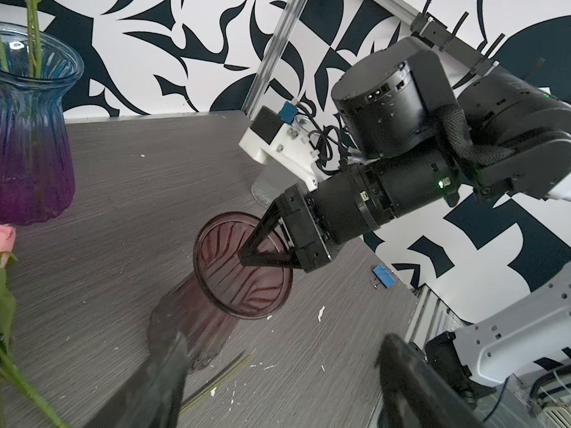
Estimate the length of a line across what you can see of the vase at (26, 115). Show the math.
True size: about 23.1 cm
Edge pixels: (13, 25), (42, 221)
Size in the image = sqrt((42 - 13)^2 + (221 - 25)^2) = 198 px
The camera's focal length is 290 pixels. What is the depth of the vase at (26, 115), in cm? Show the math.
Distance = focal length * true size / size in the image = 290 * 23.1 / 198 = 33.8 cm
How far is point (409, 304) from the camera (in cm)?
68.0
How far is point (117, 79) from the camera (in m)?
0.602
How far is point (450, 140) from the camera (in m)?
0.195
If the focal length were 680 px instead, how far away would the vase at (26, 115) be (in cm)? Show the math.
Distance = focal length * true size / size in the image = 680 * 23.1 / 198 = 79.3 cm
